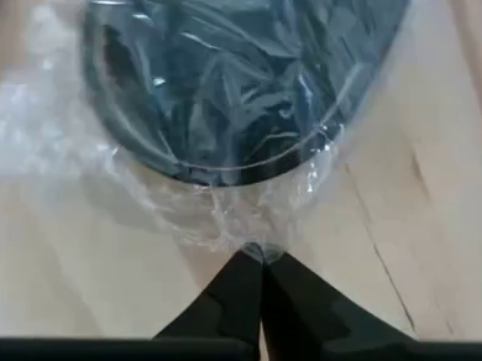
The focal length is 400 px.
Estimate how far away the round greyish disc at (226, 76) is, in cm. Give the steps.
Real span ≈ 9.6 cm
Opposite edges: (85, 76), (375, 76)
Span in pixels = 375 - 85 = 290 px
Distance = focal length * real span / span in pixels = 400 * 9.6 / 290 = 13.2 cm
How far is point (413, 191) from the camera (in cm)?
14.1
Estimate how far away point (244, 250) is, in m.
0.099
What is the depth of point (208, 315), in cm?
6.6
